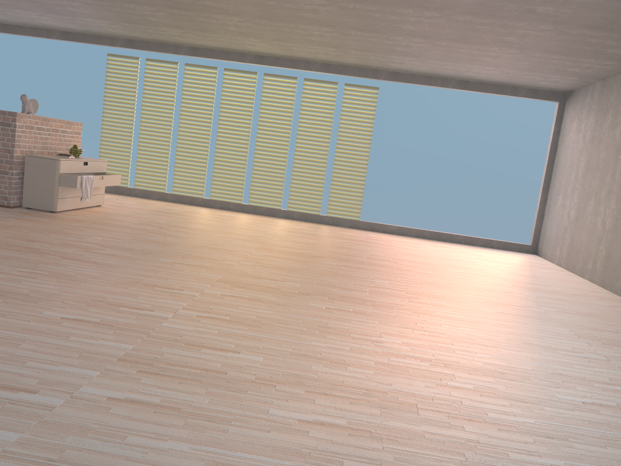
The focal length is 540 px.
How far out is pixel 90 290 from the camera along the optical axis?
10.8 ft

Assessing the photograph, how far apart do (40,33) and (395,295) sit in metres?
7.58

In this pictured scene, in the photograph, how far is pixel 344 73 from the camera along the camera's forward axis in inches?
326

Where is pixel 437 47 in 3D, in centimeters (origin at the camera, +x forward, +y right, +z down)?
(631, 149, -217)

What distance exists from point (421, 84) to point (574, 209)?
285 cm

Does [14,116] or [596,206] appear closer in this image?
[14,116]

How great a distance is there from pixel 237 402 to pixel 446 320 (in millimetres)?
2056

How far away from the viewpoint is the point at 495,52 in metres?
6.17

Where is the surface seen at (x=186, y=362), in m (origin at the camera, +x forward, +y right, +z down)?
(2.42, -0.56, 0.58)

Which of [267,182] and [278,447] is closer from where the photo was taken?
[278,447]

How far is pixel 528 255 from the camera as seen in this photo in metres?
8.12

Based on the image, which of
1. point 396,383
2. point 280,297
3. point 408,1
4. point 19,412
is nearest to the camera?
point 19,412

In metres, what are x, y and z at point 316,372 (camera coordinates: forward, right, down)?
(2.52, 0.03, 0.65)

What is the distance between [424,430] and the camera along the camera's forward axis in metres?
2.08

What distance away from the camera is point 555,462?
1.97 meters

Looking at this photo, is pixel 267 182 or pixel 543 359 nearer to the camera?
pixel 543 359

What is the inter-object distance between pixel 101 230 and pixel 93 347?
3167mm

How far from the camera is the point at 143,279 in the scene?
147 inches

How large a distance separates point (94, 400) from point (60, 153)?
5.63 m

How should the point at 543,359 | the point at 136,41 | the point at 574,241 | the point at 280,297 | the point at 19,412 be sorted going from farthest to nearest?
the point at 136,41 → the point at 574,241 → the point at 280,297 → the point at 543,359 → the point at 19,412

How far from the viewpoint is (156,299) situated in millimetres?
3317

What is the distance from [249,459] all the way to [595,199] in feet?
20.2

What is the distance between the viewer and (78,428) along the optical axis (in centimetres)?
177
